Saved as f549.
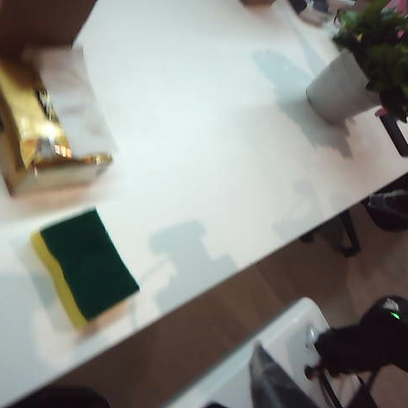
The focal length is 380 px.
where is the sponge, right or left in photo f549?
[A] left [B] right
A
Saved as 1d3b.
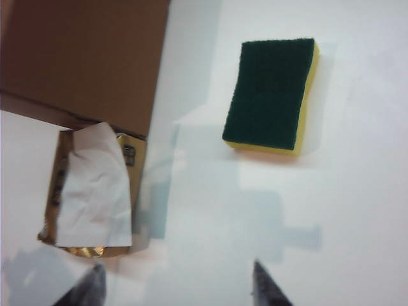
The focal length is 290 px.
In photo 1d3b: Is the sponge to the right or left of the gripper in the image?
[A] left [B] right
B
